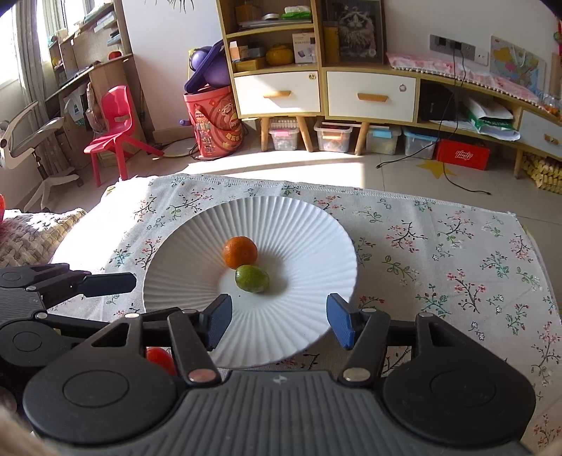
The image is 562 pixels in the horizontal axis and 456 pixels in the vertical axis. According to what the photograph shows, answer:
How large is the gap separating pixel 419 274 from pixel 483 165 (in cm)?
115.2

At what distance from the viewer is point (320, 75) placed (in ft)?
2.91

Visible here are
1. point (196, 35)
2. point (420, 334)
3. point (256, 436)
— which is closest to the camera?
point (256, 436)

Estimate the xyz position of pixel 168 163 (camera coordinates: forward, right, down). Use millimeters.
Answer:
(1334, -623, -422)

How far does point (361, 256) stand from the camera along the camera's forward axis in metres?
0.29

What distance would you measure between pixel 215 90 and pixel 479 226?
1162 mm

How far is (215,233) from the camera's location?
1.010 feet

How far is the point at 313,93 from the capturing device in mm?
957

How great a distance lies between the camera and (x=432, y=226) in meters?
0.32

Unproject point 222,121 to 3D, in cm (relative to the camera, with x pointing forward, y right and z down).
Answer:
(116.3, -27.7, -56.7)

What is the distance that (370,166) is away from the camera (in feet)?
3.48

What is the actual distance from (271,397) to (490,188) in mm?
1288

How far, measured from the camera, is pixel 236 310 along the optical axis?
0.825 feet

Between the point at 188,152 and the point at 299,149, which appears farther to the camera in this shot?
the point at 188,152

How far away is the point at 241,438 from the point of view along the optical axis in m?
0.04

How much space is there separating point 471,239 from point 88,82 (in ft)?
6.42

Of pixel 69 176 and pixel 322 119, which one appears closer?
pixel 322 119

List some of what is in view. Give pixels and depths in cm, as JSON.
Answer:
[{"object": "green fruit", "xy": [252, 278], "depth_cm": 25.1}, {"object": "red chair", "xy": [115, 126], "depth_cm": 123.9}, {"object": "orange", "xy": [240, 252], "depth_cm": 26.7}, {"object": "white ribbed plate", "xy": [298, 228], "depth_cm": 29.3}, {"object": "red fruit", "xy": [160, 358], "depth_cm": 19.7}, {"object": "floral cloth", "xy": [456, 263], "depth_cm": 26.6}]
